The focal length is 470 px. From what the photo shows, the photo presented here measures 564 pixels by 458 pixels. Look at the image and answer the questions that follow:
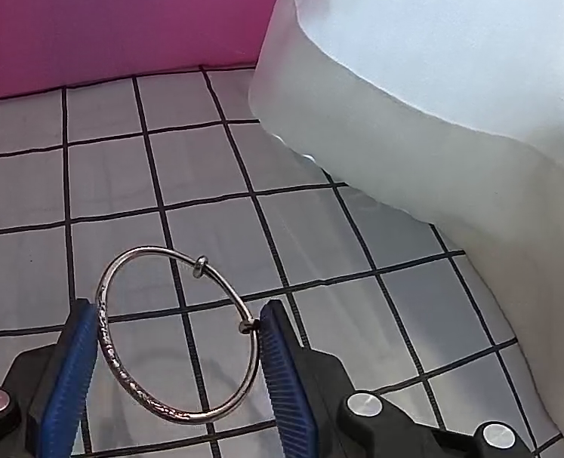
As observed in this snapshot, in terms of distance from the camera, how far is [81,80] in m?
0.235

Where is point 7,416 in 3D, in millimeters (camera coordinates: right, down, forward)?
(-45, 33, 66)

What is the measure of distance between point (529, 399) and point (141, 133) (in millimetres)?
223

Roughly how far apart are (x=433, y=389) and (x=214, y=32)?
20.9 cm

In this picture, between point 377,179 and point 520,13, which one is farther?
point 377,179

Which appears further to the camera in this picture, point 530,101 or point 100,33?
point 100,33

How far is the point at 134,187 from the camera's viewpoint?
203 millimetres

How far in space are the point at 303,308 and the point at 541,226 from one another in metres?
0.107

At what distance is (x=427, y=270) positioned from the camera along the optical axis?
20.4 centimetres

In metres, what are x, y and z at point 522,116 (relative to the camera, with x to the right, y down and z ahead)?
(0.095, -0.041, 0.162)

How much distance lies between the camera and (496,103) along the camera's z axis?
0.160 metres

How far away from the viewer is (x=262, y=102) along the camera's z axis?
0.788 feet

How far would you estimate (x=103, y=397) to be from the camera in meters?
0.146

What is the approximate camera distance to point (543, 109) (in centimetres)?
15.6

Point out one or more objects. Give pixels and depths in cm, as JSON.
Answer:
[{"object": "white pillow", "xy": [513, 32], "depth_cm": 13.8}]

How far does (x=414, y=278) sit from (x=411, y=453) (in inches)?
5.33

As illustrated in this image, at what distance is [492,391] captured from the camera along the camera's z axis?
0.567ft

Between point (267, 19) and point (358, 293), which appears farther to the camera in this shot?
point (267, 19)
